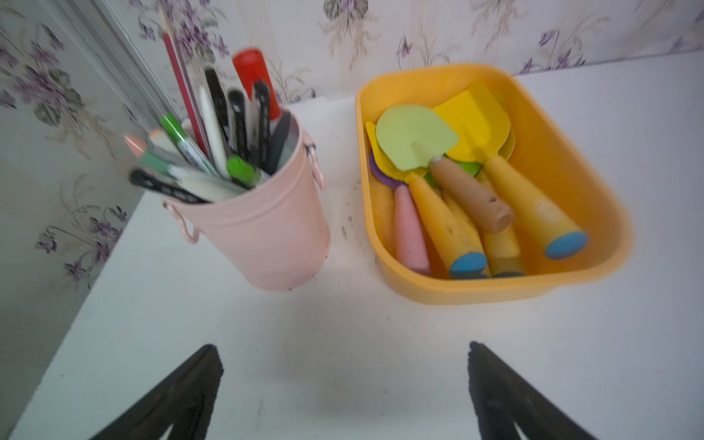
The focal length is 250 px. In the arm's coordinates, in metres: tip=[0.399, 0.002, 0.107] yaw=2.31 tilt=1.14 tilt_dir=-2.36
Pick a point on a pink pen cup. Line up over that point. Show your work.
Pink pen cup: at (267, 228)
Going straight down, the gripper lands at: (363, 387)
Error right in the picture ≈ -0.052 m
Error up in the picture ≈ 0.073 m
Picture right, in the arm's axes = (cos(yaw), sin(yaw)) = (cos(2.31), sin(2.31)) = (-0.674, 0.739)
Picture up, in the arm's axes = (-sin(yaw), cos(yaw)) = (-0.739, -0.674)
Move = error right · picture right + error up · picture up = -0.052 · (-0.674, 0.739) + 0.073 · (-0.739, -0.674) = (-0.019, -0.088) m
Target = tip + move = (0.399, 0.002) + (-0.019, -0.088) = (0.380, -0.086) m
Length of the move = √((-0.019)² + (-0.088)²) = 0.090 m
Lined up before moving (within 0.02 m)? 0.090 ≥ 0.02, so no
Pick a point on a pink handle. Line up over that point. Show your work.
Pink handle: at (191, 239)
Going straight down, the gripper lands at: (363, 387)
Error right in the picture ≈ -0.114 m
Error up in the picture ≈ 0.078 m
Picture right, in the arm's axes = (cos(yaw), sin(yaw)) = (cos(2.31), sin(2.31)) = (-0.674, 0.739)
Picture up, in the arm's axes = (-sin(yaw), cos(yaw)) = (-0.739, -0.674)
Move = error right · picture right + error up · picture up = -0.114 · (-0.674, 0.739) + 0.078 · (-0.739, -0.674) = (0.019, -0.137) m
Target = tip + move = (0.399, 0.002) + (0.019, -0.137) = (0.418, -0.135) m
Length of the move = √(0.019² + (-0.137)²) = 0.138 m
Lined up before moving (within 0.02 m)? 0.138 ≥ 0.02, so no
